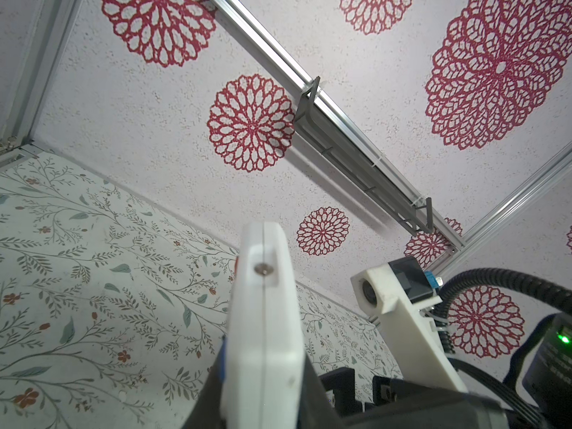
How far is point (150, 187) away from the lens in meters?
0.568

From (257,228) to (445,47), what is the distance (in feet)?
2.360

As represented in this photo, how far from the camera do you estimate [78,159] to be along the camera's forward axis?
0.492 meters

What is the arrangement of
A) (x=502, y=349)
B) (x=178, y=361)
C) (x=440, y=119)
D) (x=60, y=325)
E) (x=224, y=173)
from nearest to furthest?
(x=60, y=325) < (x=178, y=361) < (x=224, y=173) < (x=440, y=119) < (x=502, y=349)

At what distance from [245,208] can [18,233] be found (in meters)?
0.445

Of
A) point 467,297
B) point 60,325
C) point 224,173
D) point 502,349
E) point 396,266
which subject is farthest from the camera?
point 467,297

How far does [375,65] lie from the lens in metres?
0.564

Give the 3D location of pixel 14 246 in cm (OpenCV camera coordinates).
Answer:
(-35.5, 4.0, 28.1)

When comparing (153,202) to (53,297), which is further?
(153,202)

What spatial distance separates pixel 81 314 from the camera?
285mm

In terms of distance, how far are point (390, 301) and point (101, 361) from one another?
1.057 ft

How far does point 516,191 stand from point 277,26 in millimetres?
883

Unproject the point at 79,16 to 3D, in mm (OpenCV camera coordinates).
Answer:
(-371, -335, 396)

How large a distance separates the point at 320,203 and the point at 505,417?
0.606 meters

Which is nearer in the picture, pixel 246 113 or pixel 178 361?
pixel 178 361

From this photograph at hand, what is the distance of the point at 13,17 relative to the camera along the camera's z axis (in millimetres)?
319

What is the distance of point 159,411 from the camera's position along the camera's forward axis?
0.901 feet

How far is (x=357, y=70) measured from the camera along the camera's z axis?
1.833ft

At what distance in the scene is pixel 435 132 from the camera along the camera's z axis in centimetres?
68.2

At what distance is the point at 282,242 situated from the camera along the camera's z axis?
0.081m

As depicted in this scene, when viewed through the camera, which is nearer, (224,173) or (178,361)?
(178,361)

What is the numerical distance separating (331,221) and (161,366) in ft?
1.854

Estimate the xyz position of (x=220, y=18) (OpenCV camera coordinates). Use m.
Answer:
(-0.128, -0.357, 0.455)
